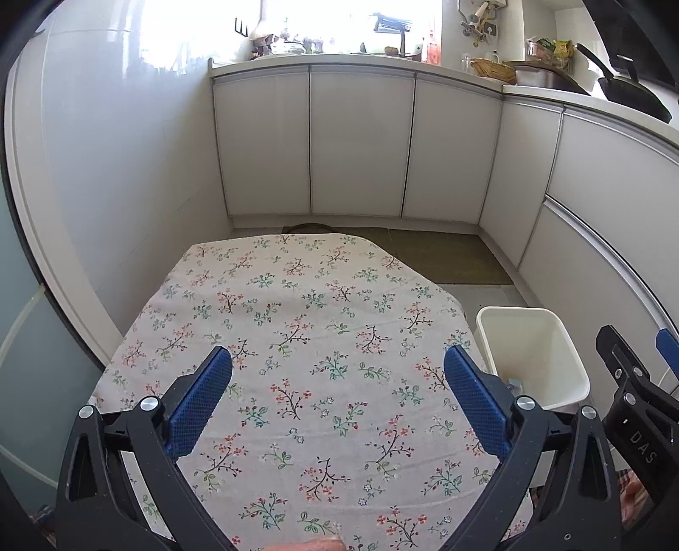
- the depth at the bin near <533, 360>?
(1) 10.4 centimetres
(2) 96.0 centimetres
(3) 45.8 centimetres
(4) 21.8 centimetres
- 3
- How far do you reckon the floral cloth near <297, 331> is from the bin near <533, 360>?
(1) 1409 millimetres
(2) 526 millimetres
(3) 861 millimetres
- 2
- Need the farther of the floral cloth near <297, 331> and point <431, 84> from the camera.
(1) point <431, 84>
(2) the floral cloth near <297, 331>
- 1
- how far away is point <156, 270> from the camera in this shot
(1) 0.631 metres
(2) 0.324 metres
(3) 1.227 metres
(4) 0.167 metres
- 1
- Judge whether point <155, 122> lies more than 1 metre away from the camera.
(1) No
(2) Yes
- 1
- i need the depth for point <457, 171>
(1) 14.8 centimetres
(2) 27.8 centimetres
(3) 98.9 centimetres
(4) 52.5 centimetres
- 3
